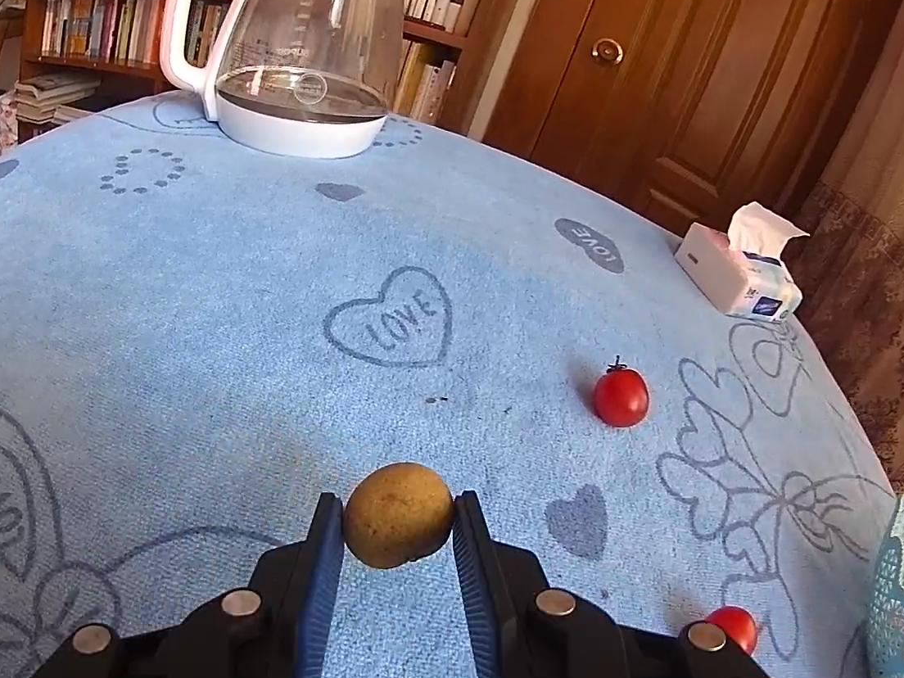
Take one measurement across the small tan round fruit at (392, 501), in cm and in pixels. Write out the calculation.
Actual size ≈ 2.4 cm
Edge pixels: (381, 468), (413, 561)
Size in the image = √((413 − 381)² + (561 − 468)²) = 98 px
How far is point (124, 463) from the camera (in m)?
0.15
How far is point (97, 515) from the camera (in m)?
0.13
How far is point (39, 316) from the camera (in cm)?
17.3
